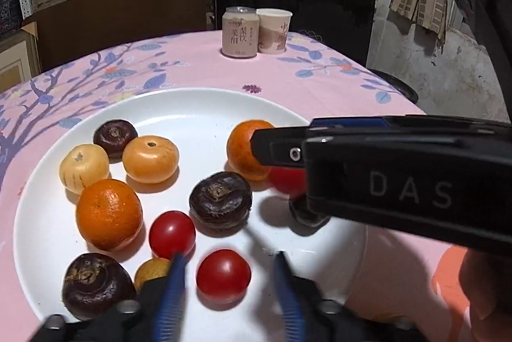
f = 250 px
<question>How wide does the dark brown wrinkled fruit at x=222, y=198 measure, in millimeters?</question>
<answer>Just about 41 millimeters.</answer>
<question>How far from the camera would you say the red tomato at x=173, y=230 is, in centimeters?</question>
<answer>Close to 14.1 centimeters.</answer>
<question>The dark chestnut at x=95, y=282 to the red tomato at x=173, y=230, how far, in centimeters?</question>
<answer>It's about 5.4 centimeters.</answer>
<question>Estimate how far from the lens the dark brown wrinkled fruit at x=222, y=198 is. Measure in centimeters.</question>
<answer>I'd estimate 16.1 centimeters.</answer>
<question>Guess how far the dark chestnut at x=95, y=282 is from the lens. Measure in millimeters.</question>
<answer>Approximately 119 millimeters.</answer>
